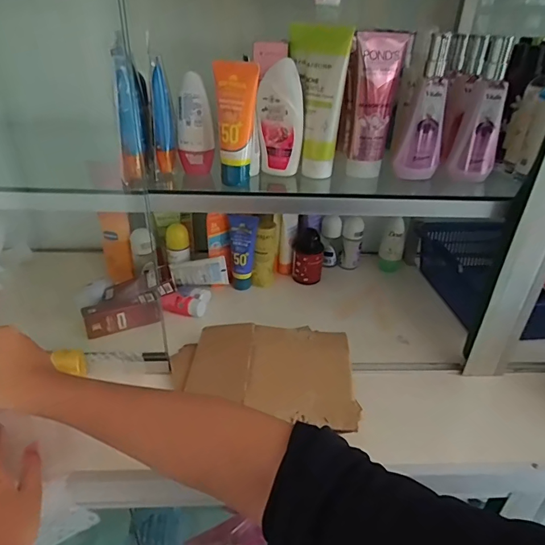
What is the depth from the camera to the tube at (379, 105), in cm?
50.5
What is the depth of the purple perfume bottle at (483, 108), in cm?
50.3
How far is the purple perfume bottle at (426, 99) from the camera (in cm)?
49.8
